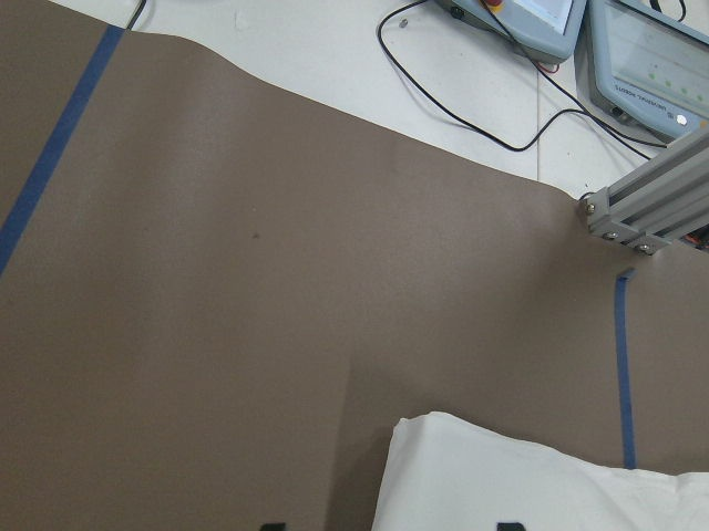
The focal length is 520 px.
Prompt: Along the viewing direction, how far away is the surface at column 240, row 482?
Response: about 10.2 inches

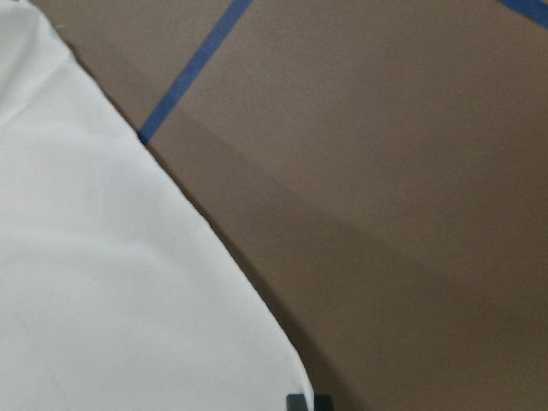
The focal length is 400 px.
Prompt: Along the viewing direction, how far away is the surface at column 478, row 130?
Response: about 7.4 inches

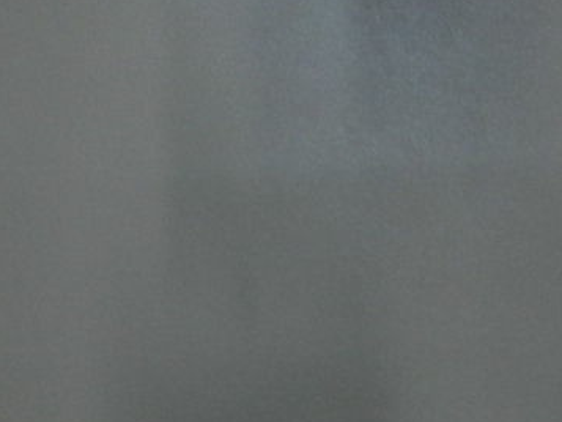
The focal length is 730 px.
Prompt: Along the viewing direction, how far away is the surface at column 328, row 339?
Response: about 11.9 inches

